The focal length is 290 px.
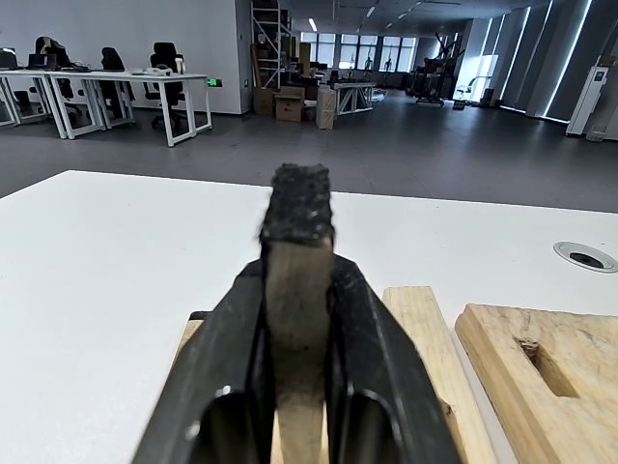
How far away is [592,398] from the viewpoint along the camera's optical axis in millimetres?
127

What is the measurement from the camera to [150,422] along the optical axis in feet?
0.17

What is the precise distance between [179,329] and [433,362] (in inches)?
5.92

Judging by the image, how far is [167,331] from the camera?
0.608 feet

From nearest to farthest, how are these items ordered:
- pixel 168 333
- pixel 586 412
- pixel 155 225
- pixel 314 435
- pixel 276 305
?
1. pixel 276 305
2. pixel 314 435
3. pixel 586 412
4. pixel 168 333
5. pixel 155 225

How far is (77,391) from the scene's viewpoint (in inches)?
6.00

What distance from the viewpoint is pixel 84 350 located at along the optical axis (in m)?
0.17

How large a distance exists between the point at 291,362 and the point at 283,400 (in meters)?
0.01

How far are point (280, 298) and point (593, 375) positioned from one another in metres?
0.17

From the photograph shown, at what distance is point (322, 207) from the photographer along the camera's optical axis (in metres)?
0.06

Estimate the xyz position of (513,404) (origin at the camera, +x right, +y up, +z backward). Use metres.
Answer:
(0.095, -0.073, -0.136)

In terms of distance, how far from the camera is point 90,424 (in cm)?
14.0

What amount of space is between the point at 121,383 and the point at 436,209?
0.34 m

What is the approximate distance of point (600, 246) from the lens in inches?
11.49

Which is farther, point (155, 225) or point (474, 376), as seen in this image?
point (155, 225)

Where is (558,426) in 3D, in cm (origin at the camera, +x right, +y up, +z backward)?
(10.2, -7.3, -11.8)

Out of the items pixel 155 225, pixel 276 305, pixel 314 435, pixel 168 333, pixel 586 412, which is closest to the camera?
pixel 276 305

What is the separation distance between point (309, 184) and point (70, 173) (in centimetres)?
47.1

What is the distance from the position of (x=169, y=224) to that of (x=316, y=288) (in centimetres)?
27.6

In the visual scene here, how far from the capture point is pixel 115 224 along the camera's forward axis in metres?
0.29

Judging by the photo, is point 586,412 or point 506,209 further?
point 506,209

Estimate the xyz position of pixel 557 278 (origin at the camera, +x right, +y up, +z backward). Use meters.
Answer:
(0.209, -0.027, -0.247)

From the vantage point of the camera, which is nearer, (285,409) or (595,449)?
(285,409)
